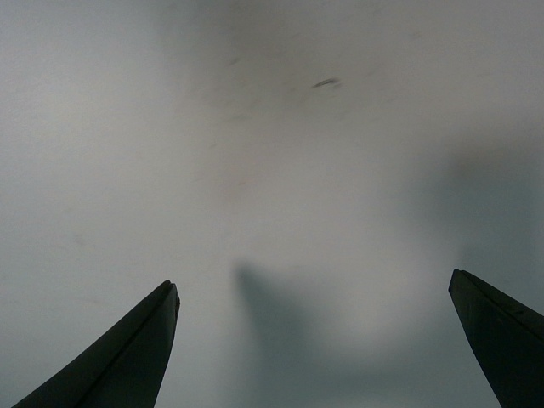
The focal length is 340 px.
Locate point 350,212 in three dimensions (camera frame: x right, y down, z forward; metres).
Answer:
(0.031, 0.002, 0.133)

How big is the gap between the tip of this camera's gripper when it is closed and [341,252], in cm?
4.3

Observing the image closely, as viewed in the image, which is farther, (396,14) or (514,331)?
(396,14)

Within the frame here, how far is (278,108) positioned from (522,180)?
0.104m

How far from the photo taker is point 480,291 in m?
0.086

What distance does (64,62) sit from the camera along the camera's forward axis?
118 mm

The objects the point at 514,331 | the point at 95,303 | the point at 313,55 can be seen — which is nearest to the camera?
the point at 514,331

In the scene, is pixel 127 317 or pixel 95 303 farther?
pixel 95 303

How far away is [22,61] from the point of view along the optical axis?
11.9cm

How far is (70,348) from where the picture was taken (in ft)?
0.475

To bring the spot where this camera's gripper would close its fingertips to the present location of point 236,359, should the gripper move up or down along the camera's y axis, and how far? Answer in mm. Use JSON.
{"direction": "down", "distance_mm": 43}

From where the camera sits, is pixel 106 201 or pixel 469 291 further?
pixel 106 201

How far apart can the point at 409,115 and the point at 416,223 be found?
0.043 m

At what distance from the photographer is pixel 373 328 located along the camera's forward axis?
0.475ft

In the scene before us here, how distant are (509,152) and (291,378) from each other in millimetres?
131

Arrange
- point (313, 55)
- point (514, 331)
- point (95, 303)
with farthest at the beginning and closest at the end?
point (95, 303) → point (313, 55) → point (514, 331)

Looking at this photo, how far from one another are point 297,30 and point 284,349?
127 millimetres

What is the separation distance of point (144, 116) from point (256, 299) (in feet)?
0.274

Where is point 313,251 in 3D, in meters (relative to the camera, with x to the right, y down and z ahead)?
(0.017, 0.017, 0.138)

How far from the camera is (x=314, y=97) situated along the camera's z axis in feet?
0.401

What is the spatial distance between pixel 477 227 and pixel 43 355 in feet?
0.631

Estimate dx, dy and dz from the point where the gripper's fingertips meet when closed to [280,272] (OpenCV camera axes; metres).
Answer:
(-0.005, 0.004, 0.039)

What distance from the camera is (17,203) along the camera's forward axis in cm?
13.1

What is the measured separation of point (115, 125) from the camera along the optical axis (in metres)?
0.124

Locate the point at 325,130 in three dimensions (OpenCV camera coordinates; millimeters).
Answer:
(20, -29, 125)

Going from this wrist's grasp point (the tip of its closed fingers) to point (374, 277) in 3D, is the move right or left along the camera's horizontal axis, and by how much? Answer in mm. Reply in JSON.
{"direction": "right", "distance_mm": 34}

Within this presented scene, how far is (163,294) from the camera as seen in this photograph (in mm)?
89
